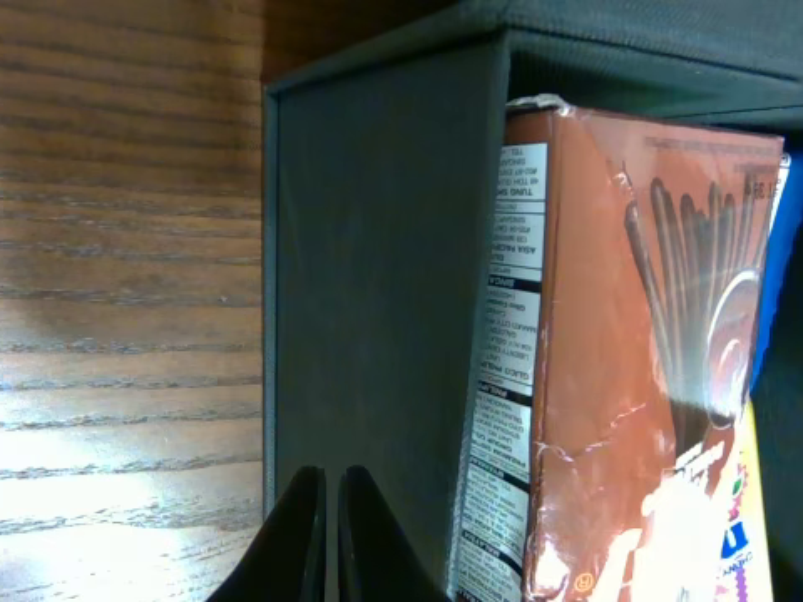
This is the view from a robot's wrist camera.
<question>In this wrist-cam shot, is the brown box seen at (631, 234) right of the fingers? Format: JSON</question>
<answer>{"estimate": true}</answer>
<question>Looking down the gripper's axis, how far ahead of the tips is the brown box seen at (631, 234)? Answer in centimetres. Format: JSON</question>
<answer>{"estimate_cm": 0.9}</answer>
<question>Figure out if the end effector must move up or down in its own image frame to point at the brown box seen at (631, 234). Format: JSON</question>
<answer>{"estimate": "up"}</answer>
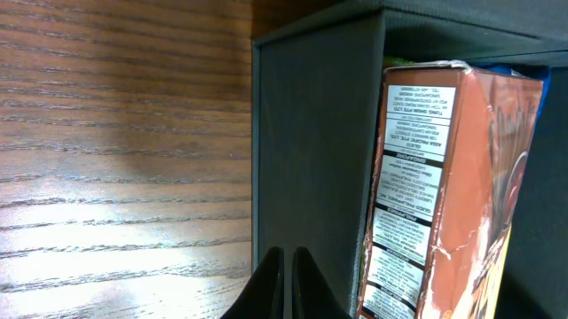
<question>In this wrist-cam shot, is the brown box seen at (458, 110) right of the fingers? Format: JSON</question>
<answer>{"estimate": true}</answer>
<question>Figure out if the end effector must move up or down in its own image frame to point at the brown box seen at (458, 110). Format: JSON</question>
<answer>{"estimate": "up"}</answer>
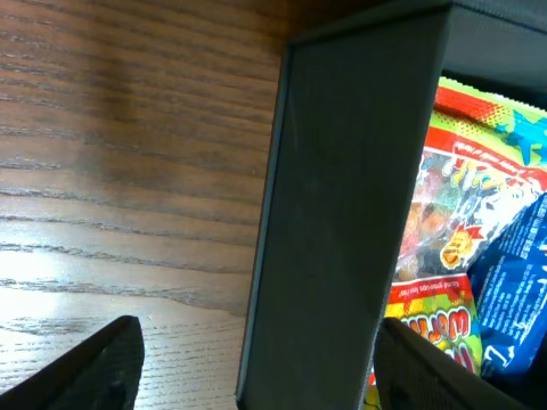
<question>In this wrist-cam shot, is the blue packet seen at (522, 273) right of the fingers? Format: JSON</question>
<answer>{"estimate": true}</answer>
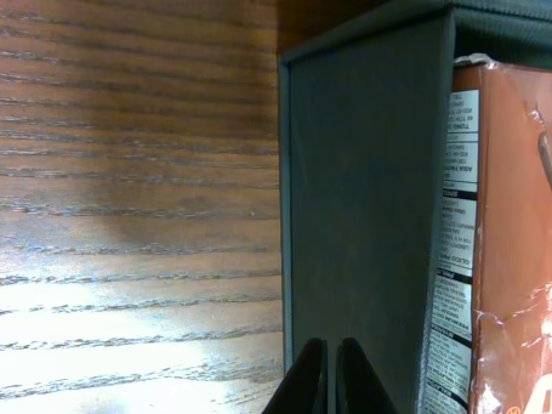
<question>In this wrist-cam shot, is the brown box seen at (548, 147) right of the fingers? Format: JSON</question>
<answer>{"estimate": true}</answer>
